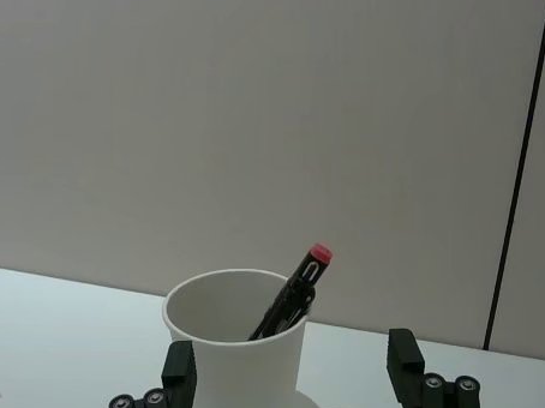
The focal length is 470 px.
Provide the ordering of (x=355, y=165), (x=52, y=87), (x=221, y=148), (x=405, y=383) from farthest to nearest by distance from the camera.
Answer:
(x=52, y=87) > (x=221, y=148) > (x=355, y=165) > (x=405, y=383)

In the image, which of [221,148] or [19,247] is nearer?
[221,148]

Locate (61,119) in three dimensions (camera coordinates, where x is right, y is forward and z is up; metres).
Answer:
(-0.205, 0.462, 0.082)

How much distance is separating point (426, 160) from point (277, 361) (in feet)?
0.669

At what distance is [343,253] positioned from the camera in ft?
1.375

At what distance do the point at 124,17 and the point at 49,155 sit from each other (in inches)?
6.57

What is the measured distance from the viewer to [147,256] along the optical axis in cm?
48.8

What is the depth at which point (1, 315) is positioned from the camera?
464 millimetres

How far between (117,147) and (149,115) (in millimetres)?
50

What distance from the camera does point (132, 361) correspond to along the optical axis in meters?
0.393

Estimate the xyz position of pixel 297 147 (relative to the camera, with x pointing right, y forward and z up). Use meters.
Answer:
(0.021, 0.398, 0.048)

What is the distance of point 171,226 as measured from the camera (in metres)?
0.467

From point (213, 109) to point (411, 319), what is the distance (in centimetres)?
25.6

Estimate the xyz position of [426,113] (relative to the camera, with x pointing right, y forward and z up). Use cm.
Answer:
(11.7, 35.7, 6.9)

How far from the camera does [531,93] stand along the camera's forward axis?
13.05 inches

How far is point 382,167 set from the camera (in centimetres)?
38.2

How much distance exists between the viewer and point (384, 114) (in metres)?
0.367

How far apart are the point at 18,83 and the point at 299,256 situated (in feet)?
1.047

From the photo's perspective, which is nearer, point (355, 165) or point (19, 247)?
point (355, 165)

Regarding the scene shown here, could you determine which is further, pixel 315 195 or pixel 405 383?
pixel 315 195

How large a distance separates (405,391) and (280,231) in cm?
29.2

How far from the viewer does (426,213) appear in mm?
383

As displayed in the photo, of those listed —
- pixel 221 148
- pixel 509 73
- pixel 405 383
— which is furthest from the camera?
pixel 221 148
